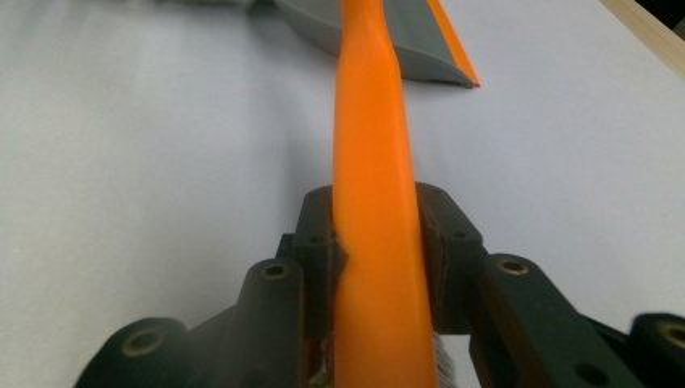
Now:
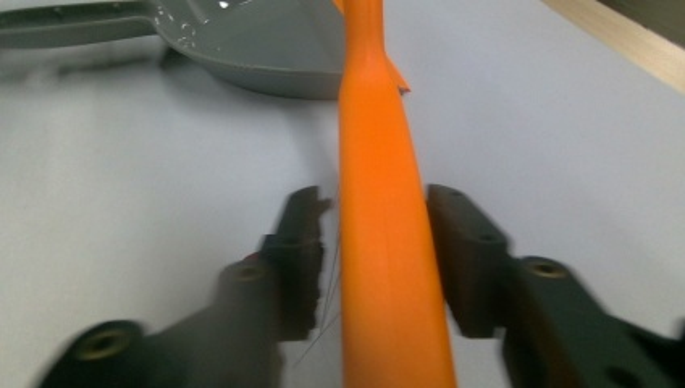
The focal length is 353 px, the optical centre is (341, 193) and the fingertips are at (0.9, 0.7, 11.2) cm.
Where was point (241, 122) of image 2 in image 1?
[311, 78]
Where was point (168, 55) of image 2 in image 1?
[257, 3]
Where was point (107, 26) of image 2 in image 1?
out of view
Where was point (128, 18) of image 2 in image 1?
out of view
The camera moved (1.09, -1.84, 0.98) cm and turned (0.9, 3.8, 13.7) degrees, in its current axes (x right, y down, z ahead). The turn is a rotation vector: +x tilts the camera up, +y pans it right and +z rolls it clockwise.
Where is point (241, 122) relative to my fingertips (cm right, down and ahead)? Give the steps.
Match in image 1: (311, 78)
Lens distortion: small
Without the rotation = (311, 78) rotated by (-0.9, -3.8, -13.7) degrees = (262, 96)
Shift in y = 96 − 122 = -26 px
Pixels from centre = 96 − 193 = -97 px
Depth = (focal length × move down − pixels from centre × move ahead) / shift = (353 × (-1.84) − (-97) × 0.98) / (-26) = (-649.52 − (-95.06)) / (-26) = -554.46 / (-26) = 21.3 cm
Right of the camera = (x − centre x) × depth / focal length = (241 − 341) × 21.3 / 353 = -6.0 cm
Down from the camera = (y − centre y) × depth / focal length = (122 − 193) × 21.3 / 353 = -4.3 cm
Offset = (right, down, depth) − fingertips = (-6.0, -4.3, 21.3) − (0.9, 0.7, 11.2) = (-6.9, -5.0, 10.1) cm
Would closing now pinch that exact spot? no
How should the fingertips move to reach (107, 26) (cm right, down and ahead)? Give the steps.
Match in image 1: out of view, so can't triangulate
Depth ≈ 21.6 cm
Right of the camera ≈ -14.5 cm
Down from the camera ≈ -10.3 cm
Offset = (right, down, depth) − fingertips = (-14.5, -10.3, 21.6) − (0.9, 0.7, 11.2) = (-15.4, -11.0, 10.4) cm
Would closing now pinch that exact spot? no
